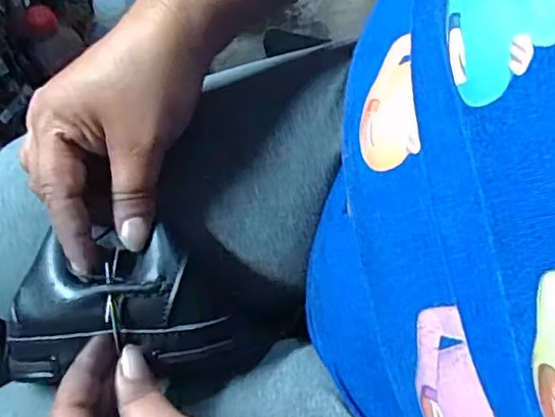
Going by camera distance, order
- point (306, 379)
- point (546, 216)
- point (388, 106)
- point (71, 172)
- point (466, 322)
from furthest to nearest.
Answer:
point (306, 379), point (71, 172), point (388, 106), point (466, 322), point (546, 216)

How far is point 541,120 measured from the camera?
0.501ft

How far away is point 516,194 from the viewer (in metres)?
0.161

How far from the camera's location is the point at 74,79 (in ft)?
0.901

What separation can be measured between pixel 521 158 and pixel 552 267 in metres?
0.028

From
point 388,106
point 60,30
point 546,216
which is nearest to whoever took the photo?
point 546,216

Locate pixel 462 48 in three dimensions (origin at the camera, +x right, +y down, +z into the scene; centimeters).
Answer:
(5.2, -4.5, 17.4)

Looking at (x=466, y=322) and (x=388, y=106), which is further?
(x=388, y=106)

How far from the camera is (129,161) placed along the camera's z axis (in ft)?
0.935

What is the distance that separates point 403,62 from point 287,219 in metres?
0.124

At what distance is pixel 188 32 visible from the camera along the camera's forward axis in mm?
281

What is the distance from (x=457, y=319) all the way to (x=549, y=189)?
0.065 meters

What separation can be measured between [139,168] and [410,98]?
0.133 metres

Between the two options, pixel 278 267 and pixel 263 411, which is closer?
pixel 263 411

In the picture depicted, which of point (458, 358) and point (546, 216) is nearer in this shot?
point (546, 216)

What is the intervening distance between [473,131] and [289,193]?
0.162 meters

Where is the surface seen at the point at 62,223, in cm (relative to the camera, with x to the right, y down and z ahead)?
(-10.1, 0.7, 27.9)

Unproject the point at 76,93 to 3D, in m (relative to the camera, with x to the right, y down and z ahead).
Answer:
(-0.093, -0.053, 0.274)

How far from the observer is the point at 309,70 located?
1.176ft

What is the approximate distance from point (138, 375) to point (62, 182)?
9.6 centimetres

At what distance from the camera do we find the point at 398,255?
220mm

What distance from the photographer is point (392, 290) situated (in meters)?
0.226

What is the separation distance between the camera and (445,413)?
208 mm
